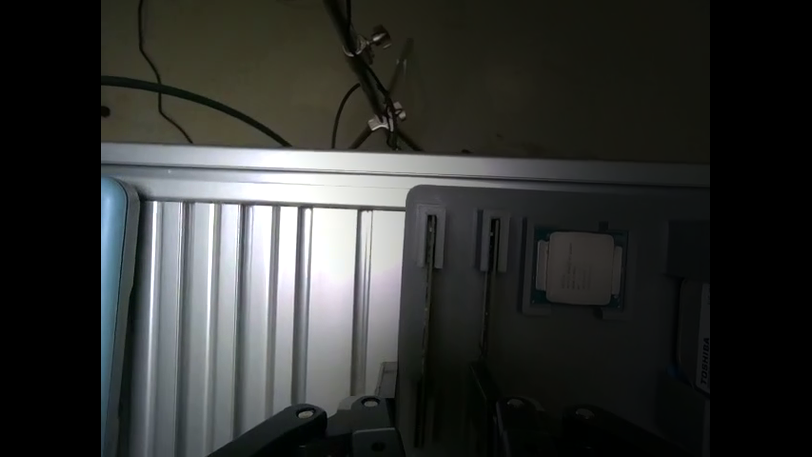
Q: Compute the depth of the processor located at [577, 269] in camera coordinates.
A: Approximately 0.218 metres
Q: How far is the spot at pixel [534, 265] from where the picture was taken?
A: Approximately 0.221 metres
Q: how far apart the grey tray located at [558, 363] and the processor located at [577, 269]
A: Approximately 0.061 metres
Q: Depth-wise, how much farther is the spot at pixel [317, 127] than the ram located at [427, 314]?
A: Approximately 0.900 metres
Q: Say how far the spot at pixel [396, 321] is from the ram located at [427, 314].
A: Approximately 0.029 metres
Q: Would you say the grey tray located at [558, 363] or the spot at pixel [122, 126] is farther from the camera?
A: The spot at pixel [122, 126]
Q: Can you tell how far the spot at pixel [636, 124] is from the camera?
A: Approximately 1.072 metres
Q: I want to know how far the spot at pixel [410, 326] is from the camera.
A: Approximately 0.234 metres
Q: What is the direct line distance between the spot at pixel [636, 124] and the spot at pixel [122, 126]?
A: Approximately 1.547 metres
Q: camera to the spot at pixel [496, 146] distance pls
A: Approximately 1.090 metres
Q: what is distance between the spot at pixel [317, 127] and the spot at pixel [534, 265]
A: Approximately 1.023 metres
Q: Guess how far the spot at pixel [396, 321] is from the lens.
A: Approximately 0.245 metres
